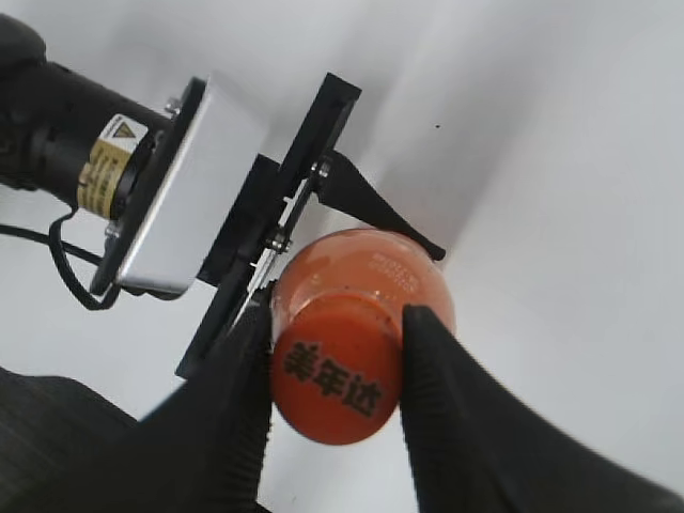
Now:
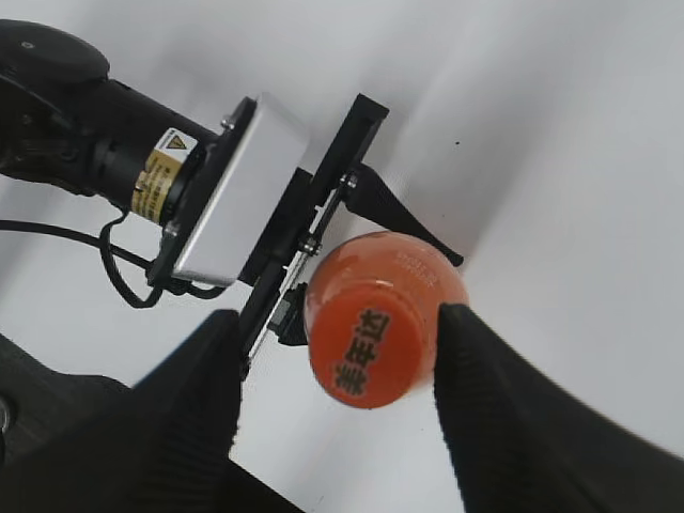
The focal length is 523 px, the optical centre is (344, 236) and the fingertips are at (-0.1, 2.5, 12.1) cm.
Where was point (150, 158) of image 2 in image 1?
[94, 149]
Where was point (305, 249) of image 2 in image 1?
[273, 246]
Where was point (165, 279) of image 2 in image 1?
[108, 287]
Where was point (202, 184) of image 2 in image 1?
[149, 177]
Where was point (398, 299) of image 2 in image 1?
[372, 311]
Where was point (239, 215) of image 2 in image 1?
[192, 214]
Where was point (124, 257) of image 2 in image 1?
[79, 255]
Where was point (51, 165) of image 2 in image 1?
out of view
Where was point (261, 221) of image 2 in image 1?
[219, 218]
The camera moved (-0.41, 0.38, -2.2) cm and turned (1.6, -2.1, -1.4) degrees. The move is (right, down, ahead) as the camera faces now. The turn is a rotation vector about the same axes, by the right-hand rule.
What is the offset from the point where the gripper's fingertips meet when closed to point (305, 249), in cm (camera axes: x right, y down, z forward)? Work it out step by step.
Same point in image 1: (273, 246)
Lens distortion: small
Corrected for the turn = (273, 246) rotated by (-1.6, 2.1, 1.4) degrees = (292, 259)
Parallax in x = 292 - 305 = -13 px
Pixels from centre = 292 - 344 = -52 px
Depth = (focal length · move right - pixels from centre · move ahead) / parallax = (523 · (-0.41) - (-52) · (-2.2)) / (-13) = (-214.43 - 114.4) / (-13) = -328.83 / (-13) = 25.3 cm
Right of the camera = (x - centre x) · depth / focal length = (305 - 344) · 25.3 / 523 = -1.9 cm
Down from the camera = (y - centre y) · depth / focal length = (249 - 236) · 25.3 / 523 = 0.6 cm
Offset = (right, down, depth) - fingertips = (-1.9, 0.6, 25.3) - (-0.1, 2.5, 12.1) = (-1.8, -1.9, 13.2) cm
Between the fingers? no
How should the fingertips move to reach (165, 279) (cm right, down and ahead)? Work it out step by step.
Same point in image 1: (108, 287)
Lens distortion: small
Corrected for the turn = (108, 287) rotated by (-1.6, 2.1, 1.4) degrees = (129, 295)
Parallax in x = 129 - 165 = -36 px
Pixels from centre = 129 - 344 = -215 px
Depth = (focal length · move right - pixels from centre · move ahead) / parallax = (523 · (-0.41) - (-215) · (-2.2)) / (-36) = (-214.43 - 473) / (-36) = -687.43 / (-36) = 19.1 cm
Right of the camera = (x - centre x) · depth / focal length = (165 - 344) · 19.1 / 523 = -6.5 cm
Down from the camera = (y - centre y) · depth / focal length = (279 - 236) · 19.1 / 523 = 1.6 cm
Offset = (right, down, depth) - fingertips = (-6.5, 1.6, 19.1) - (-0.1, 2.5, 12.1) = (-6.4, -0.9, 7.0) cm
Between the fingers? no
